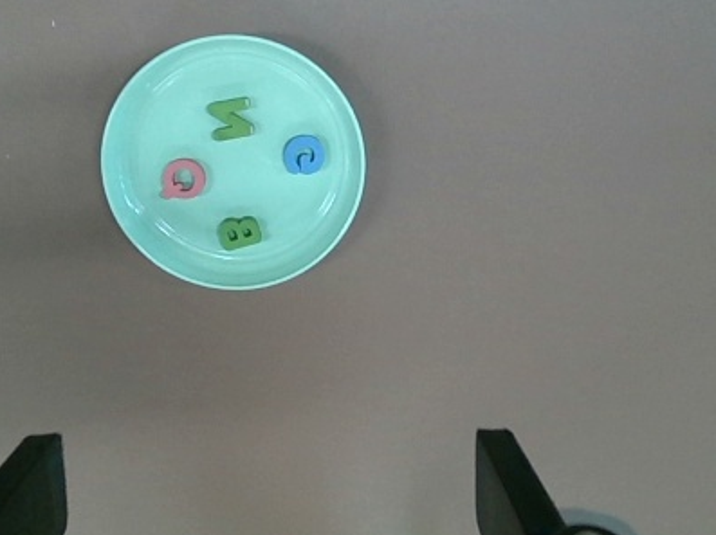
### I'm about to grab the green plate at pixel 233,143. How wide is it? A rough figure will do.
Roughly 20 cm

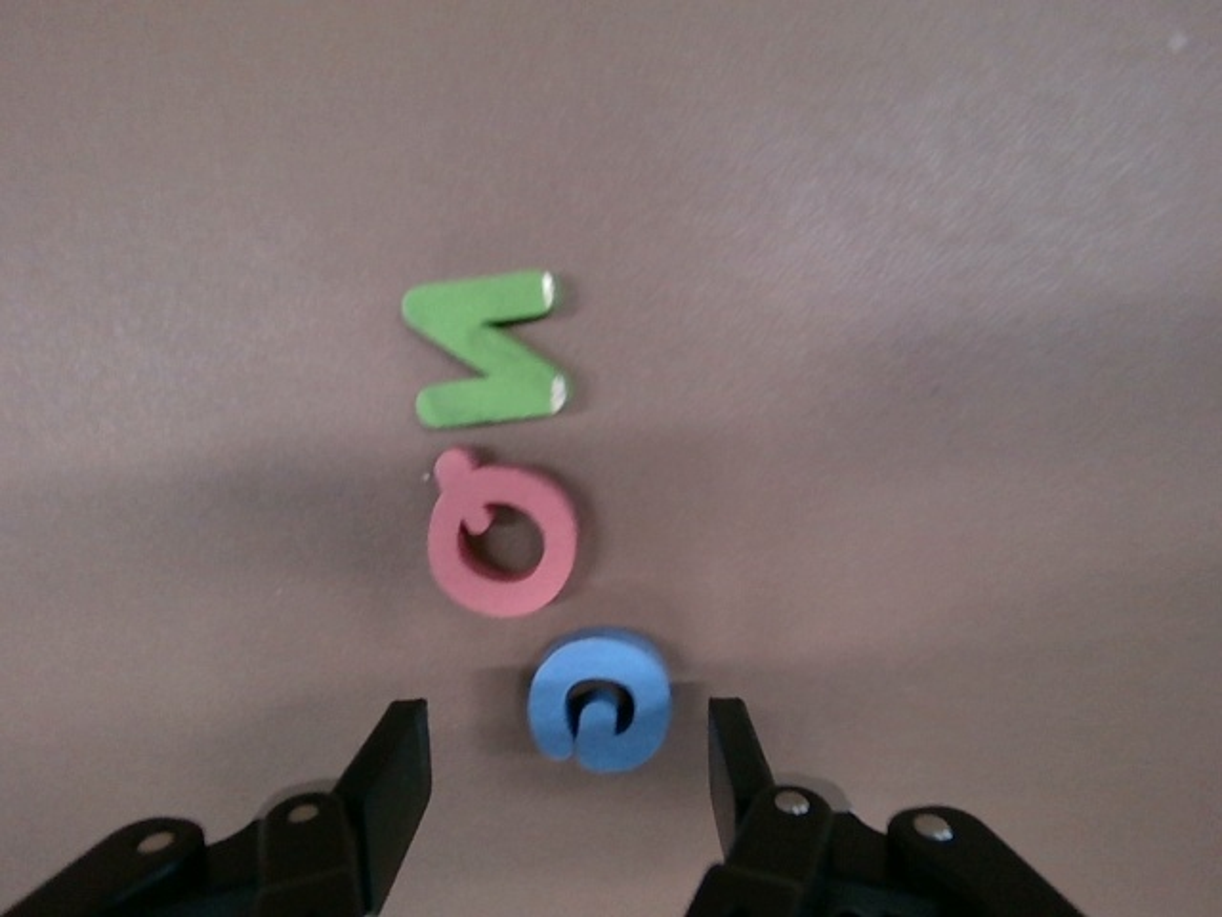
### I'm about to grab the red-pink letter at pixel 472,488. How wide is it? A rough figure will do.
Roughly 3 cm

